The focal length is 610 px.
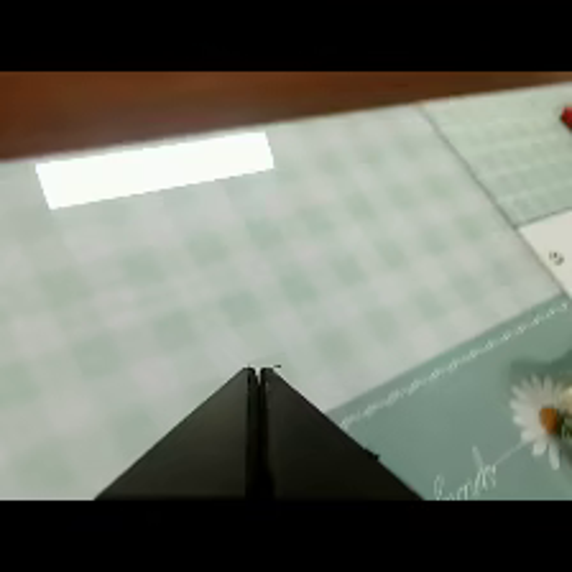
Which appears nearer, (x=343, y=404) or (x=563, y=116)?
(x=343, y=404)

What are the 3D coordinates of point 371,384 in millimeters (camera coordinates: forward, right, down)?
(654, 112, 94)

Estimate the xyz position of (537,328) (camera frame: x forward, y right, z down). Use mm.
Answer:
(808, 357, 42)

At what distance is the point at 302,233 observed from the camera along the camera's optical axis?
0.729m

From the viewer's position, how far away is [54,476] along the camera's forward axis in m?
0.484

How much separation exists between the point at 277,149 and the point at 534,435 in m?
0.464

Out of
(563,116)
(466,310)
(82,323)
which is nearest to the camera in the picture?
(82,323)

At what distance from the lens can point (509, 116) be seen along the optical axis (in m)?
1.056

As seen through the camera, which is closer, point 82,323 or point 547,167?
point 82,323

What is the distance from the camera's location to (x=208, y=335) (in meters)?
0.606

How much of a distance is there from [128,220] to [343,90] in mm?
432

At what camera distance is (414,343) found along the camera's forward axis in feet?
2.324

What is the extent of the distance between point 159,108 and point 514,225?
1.752 feet

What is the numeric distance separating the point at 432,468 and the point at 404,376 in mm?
102

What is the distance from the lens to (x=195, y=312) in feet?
2.012

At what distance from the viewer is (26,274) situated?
22.01 inches

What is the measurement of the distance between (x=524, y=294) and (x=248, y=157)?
16.41 inches

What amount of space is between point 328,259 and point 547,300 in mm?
342

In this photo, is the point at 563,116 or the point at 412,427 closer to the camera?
the point at 412,427

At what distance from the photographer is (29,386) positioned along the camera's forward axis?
1.679 feet

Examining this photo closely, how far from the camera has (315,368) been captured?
0.635 meters

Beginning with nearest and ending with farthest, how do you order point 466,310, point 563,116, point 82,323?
point 82,323, point 466,310, point 563,116

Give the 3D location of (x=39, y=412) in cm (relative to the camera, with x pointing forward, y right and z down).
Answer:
(50.4, -18.7, 9.6)
